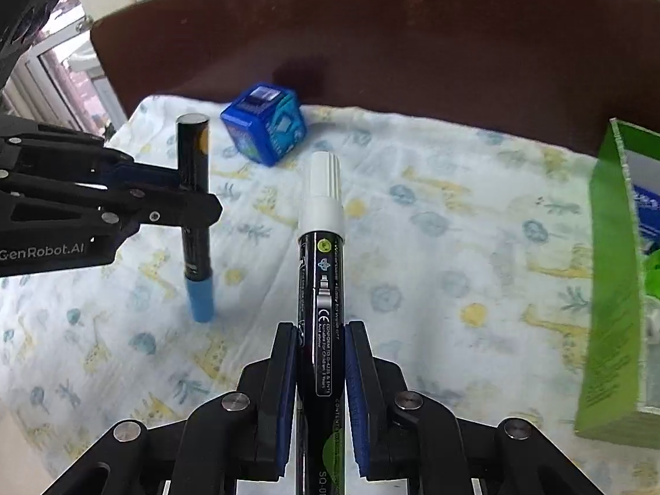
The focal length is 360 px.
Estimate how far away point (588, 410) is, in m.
0.129
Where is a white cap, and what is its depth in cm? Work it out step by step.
Pixel: (321, 214)
Opposite edges: (303, 193), (340, 196)
Apparent size = √((340 − 303)² + (196 − 193)²) = 37 px
Real size ≈ 1.5 cm
Depth = focal length × real size / apparent size = 360 × 1.5 / 37 = 14.6 cm
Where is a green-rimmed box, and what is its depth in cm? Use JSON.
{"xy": [609, 361], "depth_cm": 12.7}
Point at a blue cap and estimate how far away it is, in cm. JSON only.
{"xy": [198, 290], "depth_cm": 19.6}
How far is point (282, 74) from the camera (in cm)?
32.0
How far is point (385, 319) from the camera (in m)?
0.196
